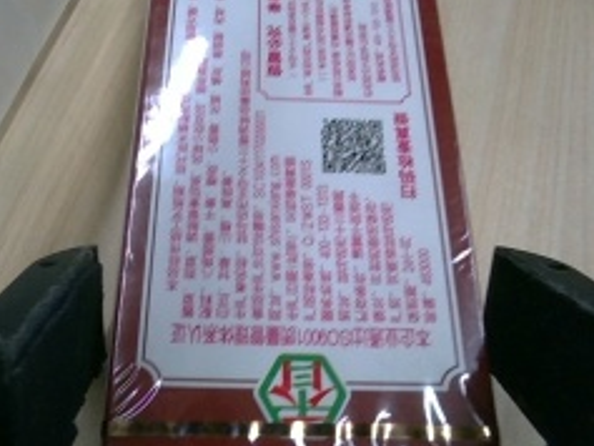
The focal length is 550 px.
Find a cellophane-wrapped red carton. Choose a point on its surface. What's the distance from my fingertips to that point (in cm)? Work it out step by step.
Where the fingertips would meet: at (292, 282), depth ≈ 11.4 cm
Cellophane-wrapped red carton: at (304, 196), depth ≈ 9.3 cm
Forward = object depth - fingertip depth = 9.3 - 11.4 = -2.1 cm
Right of the fingertips ≈ 0.0 cm
Down from the fingertips ≈ -1.6 cm
Distance = √(forward² + right² + down²) = √((-2.1)² + 0.0² + (-1.6)²) = 2.6 cm
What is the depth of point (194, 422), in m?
0.080
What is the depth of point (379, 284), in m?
0.088
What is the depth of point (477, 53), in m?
0.138
